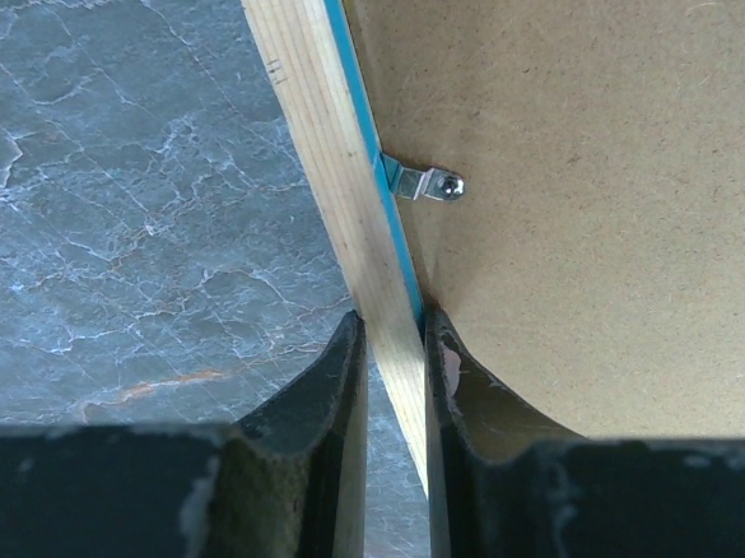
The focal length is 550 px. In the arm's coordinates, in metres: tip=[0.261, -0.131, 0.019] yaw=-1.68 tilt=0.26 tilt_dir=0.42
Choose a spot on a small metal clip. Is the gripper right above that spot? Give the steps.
Small metal clip: pixel (434, 182)
Where the gripper would land: (399, 312)
Offset right in the image ~ 0.009 m
Offset up in the image ~ 0.040 m
Image right, in the arm's axes = (cos(yaw), sin(yaw)) = (cos(-1.68), sin(-1.68)) = (-0.109, -0.994)
Image up, in the arm's axes = (-sin(yaw), cos(yaw)) = (0.994, -0.109)
Move = offset right * image right + offset up * image up = 0.009 * (-0.109, -0.994) + 0.040 * (0.994, -0.109) = (0.039, -0.013) m
New position = tip + move = (0.261, -0.131) + (0.039, -0.013) = (0.300, -0.144) m
Distance to move = sqrt(0.039**2 + (-0.013)**2) = 0.041 m
Lined up (within 0.02 m)? 0.041 >= 0.02, so no
